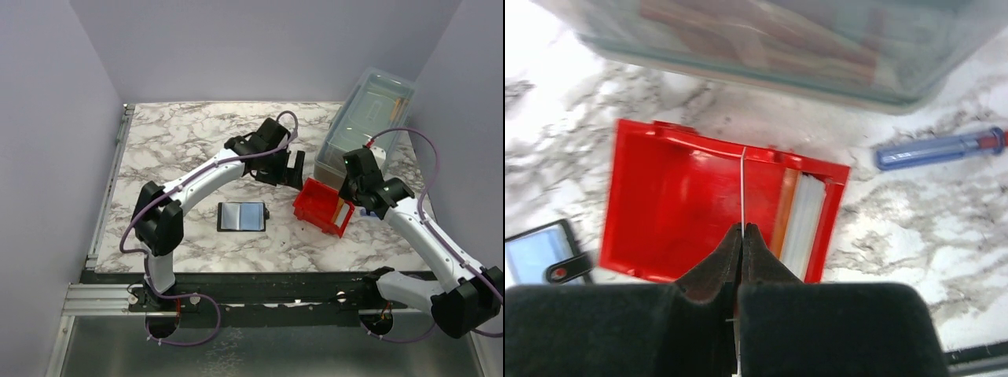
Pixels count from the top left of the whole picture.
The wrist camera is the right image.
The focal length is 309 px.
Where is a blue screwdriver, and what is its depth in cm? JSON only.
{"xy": [941, 150], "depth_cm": 25.3}
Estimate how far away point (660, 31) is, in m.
0.15
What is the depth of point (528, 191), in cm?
33.6
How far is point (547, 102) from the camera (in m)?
0.32
